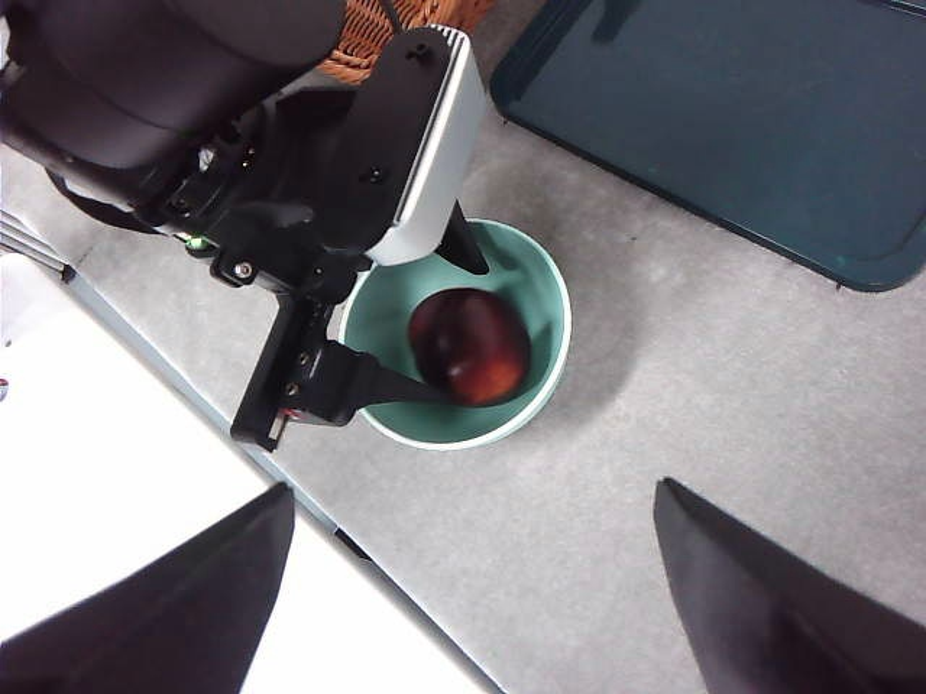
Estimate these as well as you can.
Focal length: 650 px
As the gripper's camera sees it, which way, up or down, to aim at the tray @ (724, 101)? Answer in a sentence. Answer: The answer is up.
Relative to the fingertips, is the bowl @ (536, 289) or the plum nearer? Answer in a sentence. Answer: That's the plum.
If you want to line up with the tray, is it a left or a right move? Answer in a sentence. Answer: I'm going with right.
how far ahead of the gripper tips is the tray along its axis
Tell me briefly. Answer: 28.9 centimetres forward.
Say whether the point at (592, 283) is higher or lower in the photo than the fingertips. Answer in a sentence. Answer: In the photo, the point at (592, 283) appears higher than the fingertips.
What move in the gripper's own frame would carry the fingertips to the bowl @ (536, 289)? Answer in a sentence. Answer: It's 3.2 centimetres right, 2.4 centimetres down and 22.2 centimetres forward in the gripper's frame.
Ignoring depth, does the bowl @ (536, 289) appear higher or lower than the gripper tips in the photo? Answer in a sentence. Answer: The bowl @ (536, 289) is higher in the photo.
